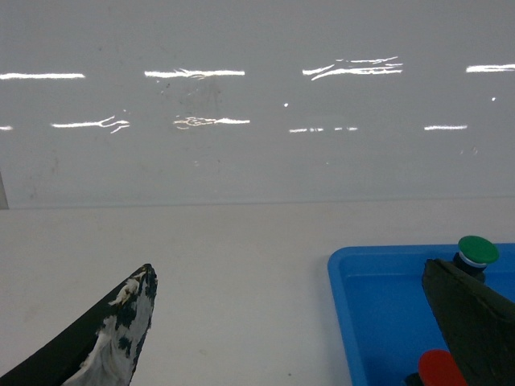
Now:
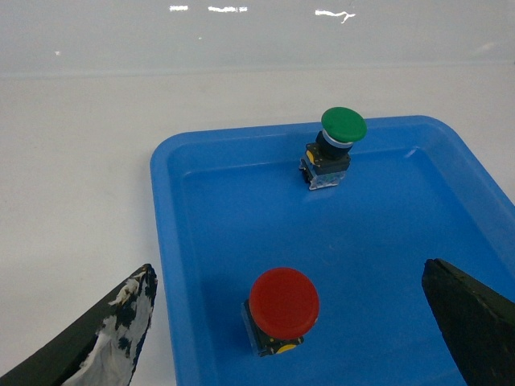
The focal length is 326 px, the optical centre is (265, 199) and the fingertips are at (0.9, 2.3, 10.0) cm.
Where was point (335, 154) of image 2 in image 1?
[471, 272]
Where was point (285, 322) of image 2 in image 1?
out of view
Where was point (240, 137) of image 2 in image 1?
[389, 252]
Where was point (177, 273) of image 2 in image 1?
[354, 349]
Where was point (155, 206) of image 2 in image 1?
[334, 297]
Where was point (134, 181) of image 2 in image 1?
[312, 278]
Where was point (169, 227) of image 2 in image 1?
[345, 314]
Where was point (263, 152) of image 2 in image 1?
[407, 265]
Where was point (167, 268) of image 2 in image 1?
[347, 344]
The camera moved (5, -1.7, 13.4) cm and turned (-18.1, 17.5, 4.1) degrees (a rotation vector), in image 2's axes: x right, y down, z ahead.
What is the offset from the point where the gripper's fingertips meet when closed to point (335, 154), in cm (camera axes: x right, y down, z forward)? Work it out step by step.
Same point in image 1: (471, 272)
Lens distortion: small, but the parallax is too slight for a reliable depth
Depth by eye: about 28.5 cm
Right of the camera = (x - centre x) * depth / focal length = (335 - 265) * 28.5 / 326 = 6.1 cm
Down from the camera = (y - centre y) * depth / focal length = (154 - 199) * 28.5 / 326 = -3.9 cm
Offset = (right, down, depth) - fingertips = (6.1, -3.9, 28.5) - (0.9, 2.3, 10.0) = (5.2, -6.2, 18.5) cm
If I closed now, would that point be between the fingertips? no
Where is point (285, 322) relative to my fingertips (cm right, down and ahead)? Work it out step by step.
Same point in image 1: out of view, so can't triangulate
Depth by eye: about 17.2 cm
Right of the camera = (x - centre x) * depth / focal length = (285 - 265) * 17.2 / 326 = 1.1 cm
Down from the camera = (y - centre y) * depth / focal length = (322 - 199) * 17.2 / 326 = 6.5 cm
Offset = (right, down, depth) - fingertips = (1.1, 6.5, 17.2) - (0.9, 2.3, 10.0) = (0.2, 4.2, 7.2) cm
If I closed now, would that point be between the fingertips? no
